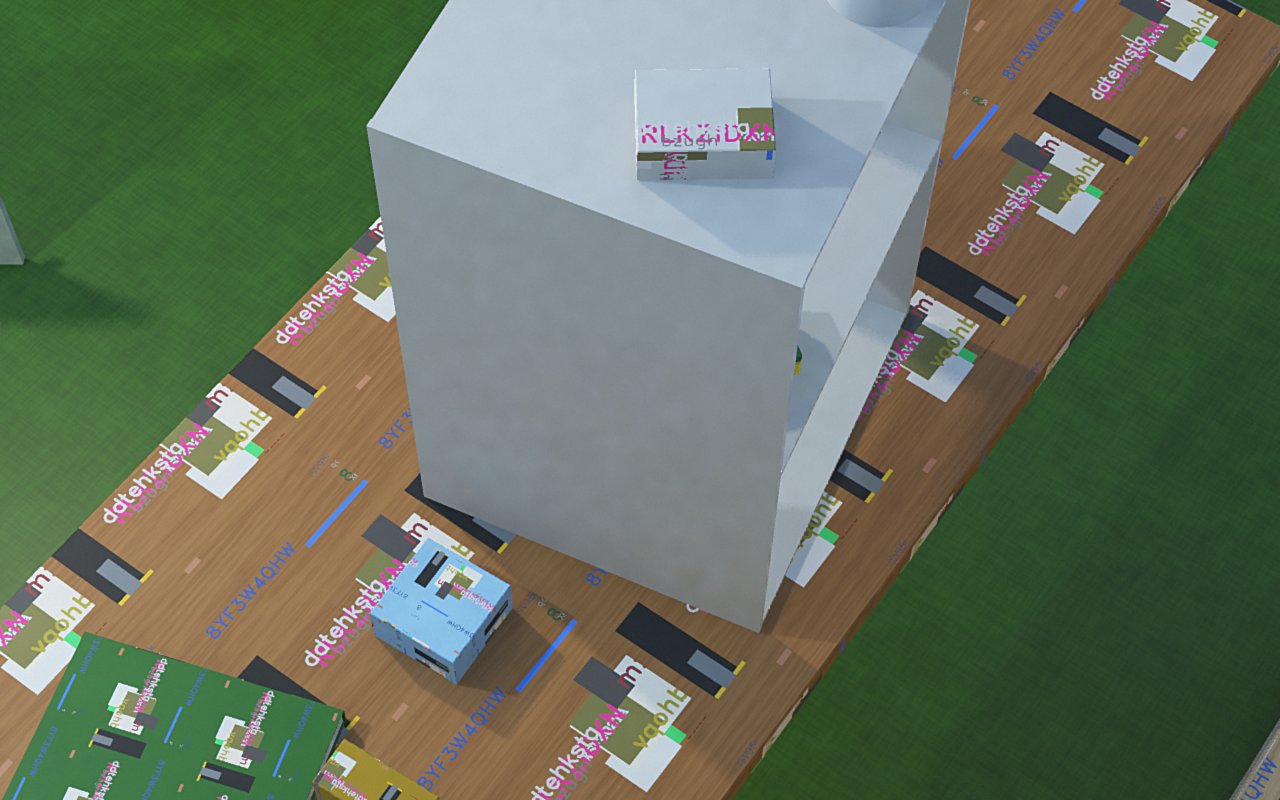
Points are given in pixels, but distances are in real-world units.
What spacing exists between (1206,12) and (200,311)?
146.9 centimetres

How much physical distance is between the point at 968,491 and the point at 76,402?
1.197m

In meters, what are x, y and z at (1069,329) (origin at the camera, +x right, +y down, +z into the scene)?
(0.393, -0.064, 2.053)

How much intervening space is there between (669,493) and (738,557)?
0.086 meters

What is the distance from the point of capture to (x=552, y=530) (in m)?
1.902

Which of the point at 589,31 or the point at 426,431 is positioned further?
the point at 426,431

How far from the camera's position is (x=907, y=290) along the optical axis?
6.632 feet

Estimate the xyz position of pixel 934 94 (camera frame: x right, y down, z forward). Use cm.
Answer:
(23.5, -24.4, 178.9)

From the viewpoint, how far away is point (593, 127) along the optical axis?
1.514 meters

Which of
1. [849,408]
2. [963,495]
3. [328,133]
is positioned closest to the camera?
[849,408]

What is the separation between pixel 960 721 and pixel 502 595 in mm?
1084

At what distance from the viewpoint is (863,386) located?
2011mm

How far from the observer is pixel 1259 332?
10.130ft

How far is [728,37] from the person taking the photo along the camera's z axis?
155.5 cm

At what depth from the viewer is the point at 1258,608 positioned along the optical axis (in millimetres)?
2870

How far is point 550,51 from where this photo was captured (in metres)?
1.548

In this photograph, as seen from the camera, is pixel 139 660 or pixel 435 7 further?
pixel 435 7

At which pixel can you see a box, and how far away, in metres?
[441,610], 1.853 metres
